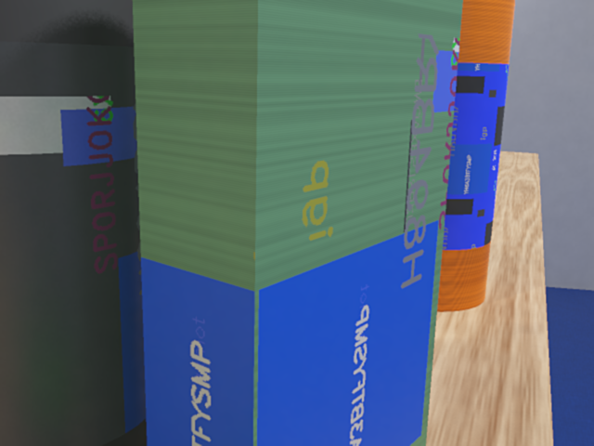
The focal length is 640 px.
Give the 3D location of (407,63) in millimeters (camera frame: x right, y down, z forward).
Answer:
(30, -43, 174)

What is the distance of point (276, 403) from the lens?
5.93 inches

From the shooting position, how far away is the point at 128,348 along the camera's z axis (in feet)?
0.609

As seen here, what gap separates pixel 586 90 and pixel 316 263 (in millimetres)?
3231

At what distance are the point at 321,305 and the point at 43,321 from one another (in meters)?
0.072

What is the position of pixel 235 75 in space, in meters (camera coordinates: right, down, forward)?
(-0.012, -0.030, 0.130)

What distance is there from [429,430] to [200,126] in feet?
0.607

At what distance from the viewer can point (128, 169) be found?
0.176m

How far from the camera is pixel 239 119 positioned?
0.131m

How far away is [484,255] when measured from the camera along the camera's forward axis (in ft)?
1.330

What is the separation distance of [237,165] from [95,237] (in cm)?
5.6

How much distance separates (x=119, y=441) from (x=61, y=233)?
6.6cm

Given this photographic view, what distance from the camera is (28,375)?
0.168 meters

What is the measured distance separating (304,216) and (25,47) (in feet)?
0.250

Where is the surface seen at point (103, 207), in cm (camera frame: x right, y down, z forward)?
(-5.1, -0.4, 17.0)

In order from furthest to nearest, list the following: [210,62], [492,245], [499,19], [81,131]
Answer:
[492,245], [499,19], [81,131], [210,62]

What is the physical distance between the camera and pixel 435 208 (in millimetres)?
203

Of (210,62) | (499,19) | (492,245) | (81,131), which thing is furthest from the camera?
(492,245)

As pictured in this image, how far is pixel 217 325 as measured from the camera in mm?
146

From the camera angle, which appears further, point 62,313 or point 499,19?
point 499,19

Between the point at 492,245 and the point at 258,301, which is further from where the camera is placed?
the point at 492,245

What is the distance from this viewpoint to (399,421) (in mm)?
208

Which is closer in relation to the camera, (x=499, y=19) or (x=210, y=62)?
(x=210, y=62)
